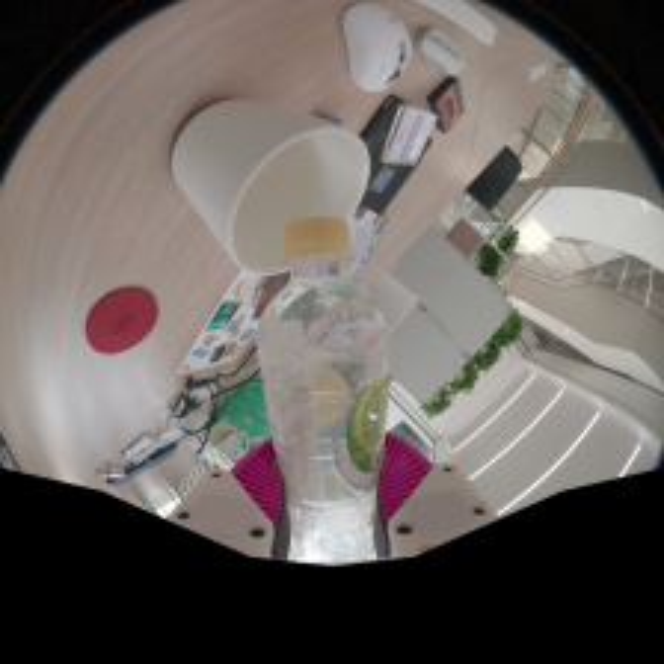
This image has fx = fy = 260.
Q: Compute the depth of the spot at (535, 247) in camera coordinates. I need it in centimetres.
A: Approximately 392.8 cm.
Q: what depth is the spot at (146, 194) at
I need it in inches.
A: 5.0 in.
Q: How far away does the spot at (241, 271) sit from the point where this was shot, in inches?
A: Roughly 11.8 in.
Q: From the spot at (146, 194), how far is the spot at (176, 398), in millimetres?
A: About 389 mm, straight-line.
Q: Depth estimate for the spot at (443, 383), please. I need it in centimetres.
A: Close to 277.2 cm.
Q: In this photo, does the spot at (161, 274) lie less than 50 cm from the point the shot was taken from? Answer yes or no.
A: yes
